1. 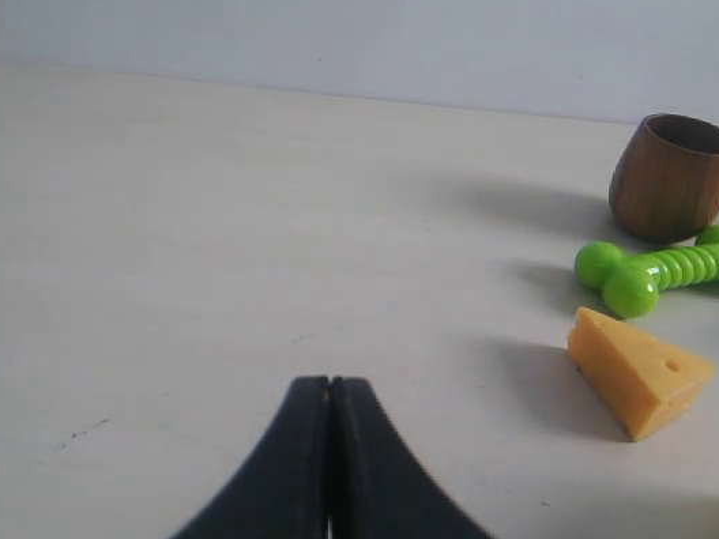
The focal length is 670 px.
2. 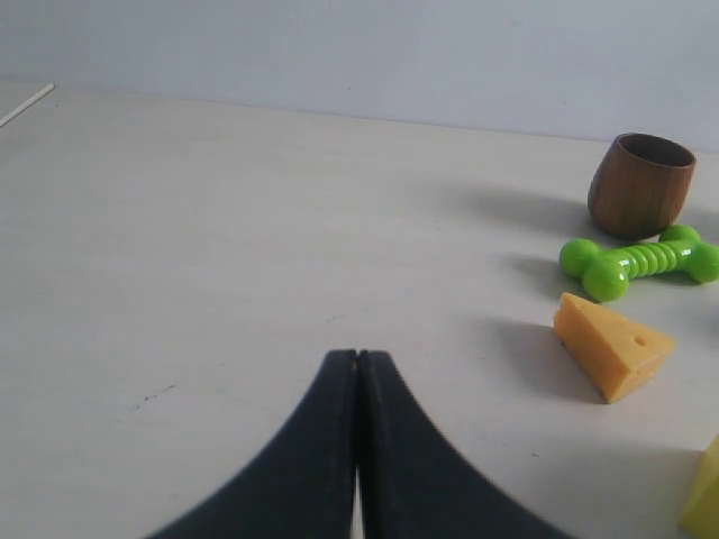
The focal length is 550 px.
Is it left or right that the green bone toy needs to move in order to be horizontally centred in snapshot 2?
left

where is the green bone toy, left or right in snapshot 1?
right

